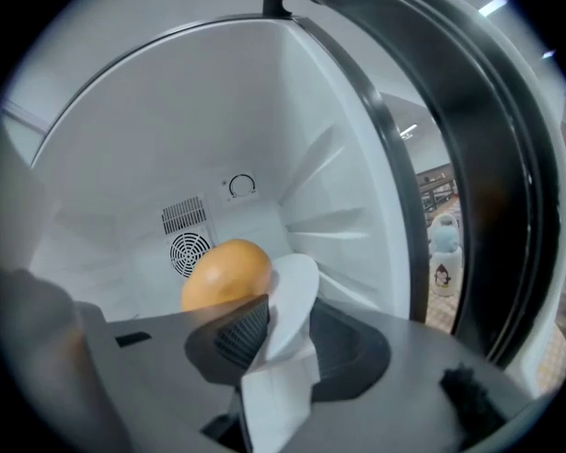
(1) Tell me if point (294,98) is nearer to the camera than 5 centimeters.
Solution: No
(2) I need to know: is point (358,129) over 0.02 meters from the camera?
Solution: Yes
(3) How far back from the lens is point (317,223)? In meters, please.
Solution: 0.104 meters
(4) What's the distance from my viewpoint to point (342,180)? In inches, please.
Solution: 2.5 inches
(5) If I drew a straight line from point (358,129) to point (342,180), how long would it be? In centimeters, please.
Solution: 2.5 centimeters
